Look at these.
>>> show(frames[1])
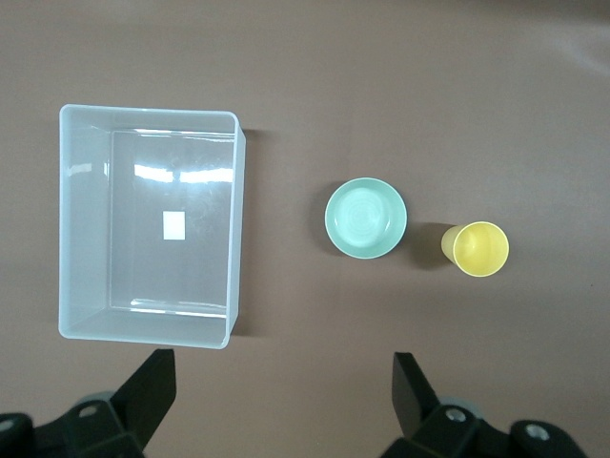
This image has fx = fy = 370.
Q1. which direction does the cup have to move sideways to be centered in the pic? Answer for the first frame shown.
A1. Left.

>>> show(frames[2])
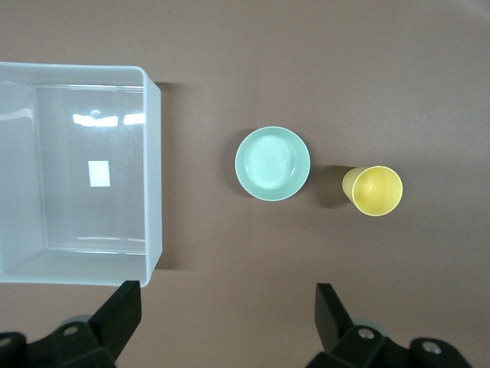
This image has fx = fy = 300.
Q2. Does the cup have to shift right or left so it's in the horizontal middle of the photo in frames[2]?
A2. Left.

